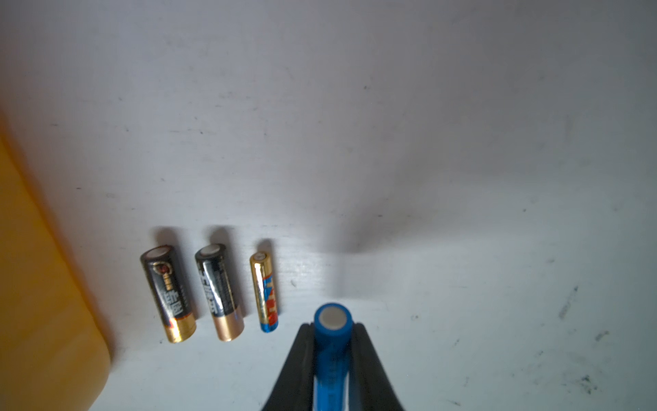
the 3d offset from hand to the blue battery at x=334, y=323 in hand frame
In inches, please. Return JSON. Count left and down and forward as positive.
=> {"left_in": -0.1, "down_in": -0.6, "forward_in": -0.3}
